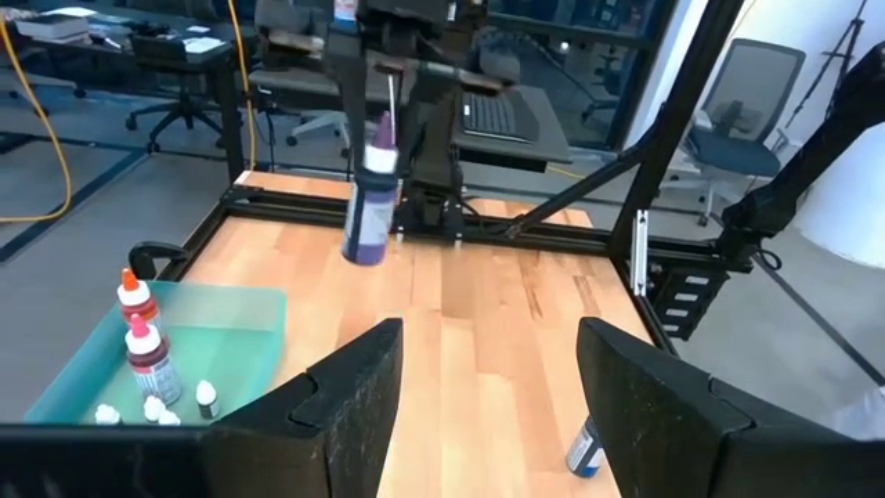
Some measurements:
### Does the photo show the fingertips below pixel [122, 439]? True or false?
false

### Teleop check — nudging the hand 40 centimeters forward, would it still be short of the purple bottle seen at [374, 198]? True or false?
false

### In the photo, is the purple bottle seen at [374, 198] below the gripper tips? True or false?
false

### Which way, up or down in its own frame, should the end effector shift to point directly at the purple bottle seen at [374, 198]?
down

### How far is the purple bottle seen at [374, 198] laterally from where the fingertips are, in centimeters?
left 6.5

